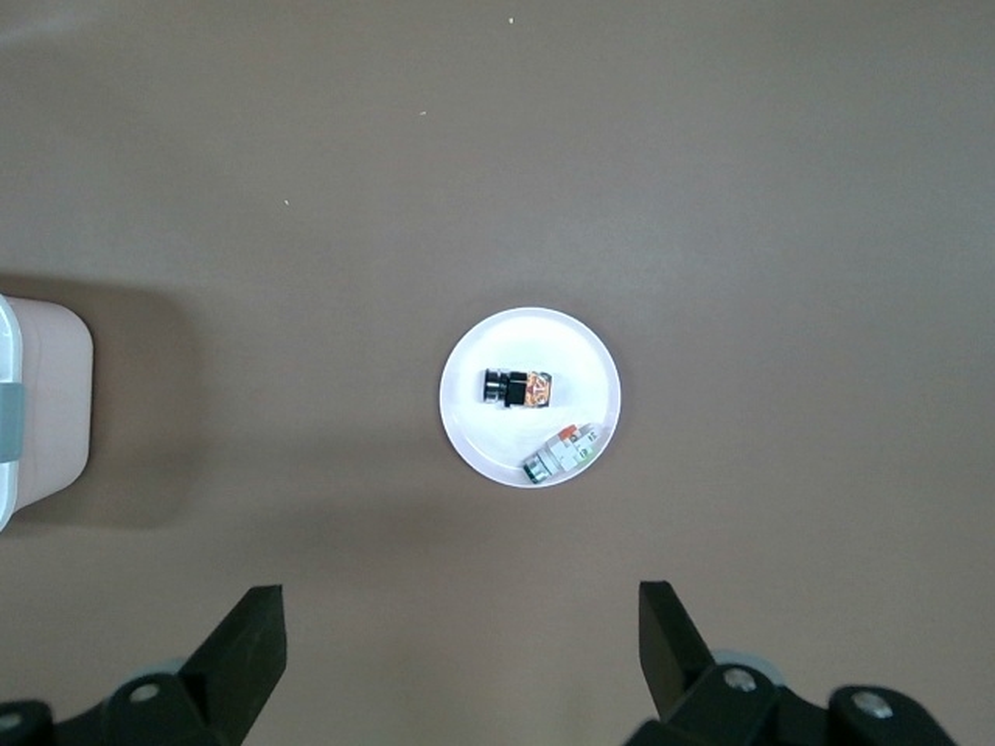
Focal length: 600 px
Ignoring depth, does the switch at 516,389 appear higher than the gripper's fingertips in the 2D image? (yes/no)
yes
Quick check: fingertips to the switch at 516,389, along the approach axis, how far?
44.2 cm
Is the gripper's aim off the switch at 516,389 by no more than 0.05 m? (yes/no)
yes
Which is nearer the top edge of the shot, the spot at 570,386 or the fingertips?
the spot at 570,386
